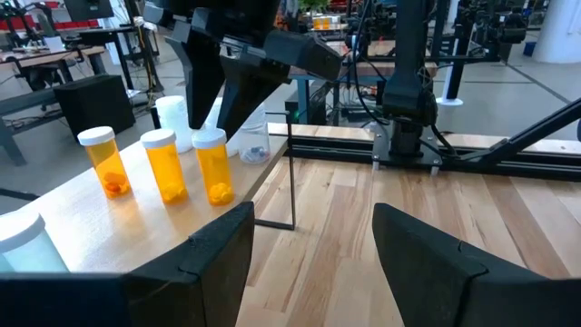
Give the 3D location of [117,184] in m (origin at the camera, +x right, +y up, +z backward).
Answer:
(-0.161, -0.017, -0.269)

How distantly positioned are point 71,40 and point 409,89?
399.6 centimetres

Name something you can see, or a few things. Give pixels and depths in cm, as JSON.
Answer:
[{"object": "pale wooden shelf", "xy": [82, 218], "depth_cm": 24.4}]

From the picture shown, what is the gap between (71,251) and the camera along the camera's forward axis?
211 mm

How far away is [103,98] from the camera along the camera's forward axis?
288.3cm

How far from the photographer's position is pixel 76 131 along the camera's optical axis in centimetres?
287.5

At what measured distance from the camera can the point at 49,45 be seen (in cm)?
302.8

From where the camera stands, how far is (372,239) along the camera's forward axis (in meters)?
0.409

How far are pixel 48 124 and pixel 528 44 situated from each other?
7135 mm

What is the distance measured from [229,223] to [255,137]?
0.752ft

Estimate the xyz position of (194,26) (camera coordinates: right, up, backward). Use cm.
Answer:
(-7.4, 10.5, -22.1)

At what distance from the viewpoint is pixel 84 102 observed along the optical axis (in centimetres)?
270.3

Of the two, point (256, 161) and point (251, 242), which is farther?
point (256, 161)

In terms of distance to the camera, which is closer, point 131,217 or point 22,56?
point 131,217

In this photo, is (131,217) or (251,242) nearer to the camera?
(251,242)

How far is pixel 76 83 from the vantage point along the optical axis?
277.7 centimetres

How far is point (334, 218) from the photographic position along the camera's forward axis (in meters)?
0.454

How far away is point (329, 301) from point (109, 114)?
3345 millimetres
